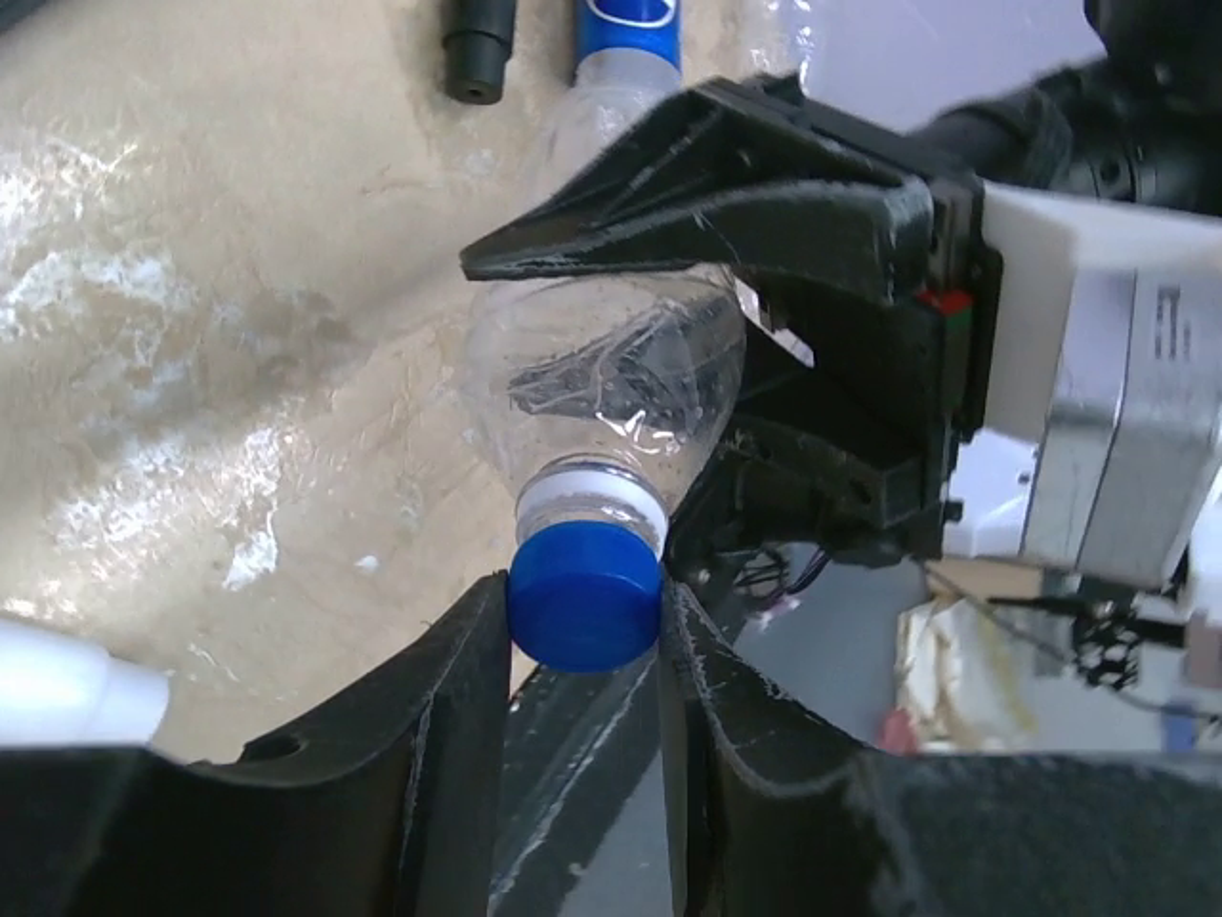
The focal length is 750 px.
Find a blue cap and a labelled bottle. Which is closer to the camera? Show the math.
Blue cap: pixel (583, 577), depth ≈ 12.8 cm
Labelled bottle: pixel (600, 381), depth ≈ 16.7 cm
Comparison: 12.8 < 16.7
Closer to the camera: blue cap
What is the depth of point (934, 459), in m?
0.182
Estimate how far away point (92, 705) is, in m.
0.206
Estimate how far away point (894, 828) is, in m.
0.031
